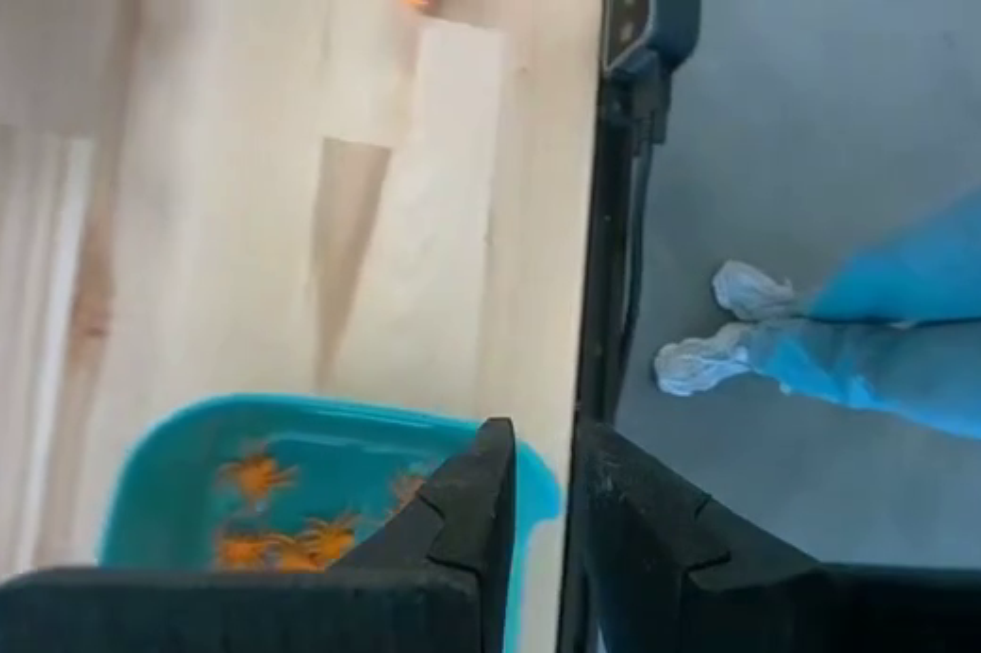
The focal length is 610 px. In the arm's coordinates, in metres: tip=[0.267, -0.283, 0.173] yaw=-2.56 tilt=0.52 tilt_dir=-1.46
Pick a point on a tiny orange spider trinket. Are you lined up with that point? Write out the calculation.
Tiny orange spider trinket: at (257, 474)
Going straight down, the gripper lands at: (426, 428)
Offset right in the picture ≈ -0.070 m
Offset up in the picture ≈ -0.020 m
Picture right, in the arm's axes = (cos(yaw), sin(yaw)) = (cos(-2.56), sin(-2.56)) = (-0.836, -0.549)
Picture up, in the arm's axes = (-sin(yaw), cos(yaw)) = (0.549, -0.836)
Move = offset right × picture right + offset up × picture up = -0.070 × (-0.836, -0.549) + (-0.020) × (0.549, -0.836) = (0.048, 0.055) m
Goal = tip + move = (0.267, -0.283) + (0.048, 0.055) = (0.315, -0.228) m
Length of the move = √(0.048² + 0.055²) = 0.073 m
Lined up (within 0.02 m)? 0.073 ≥ 0.02, so no
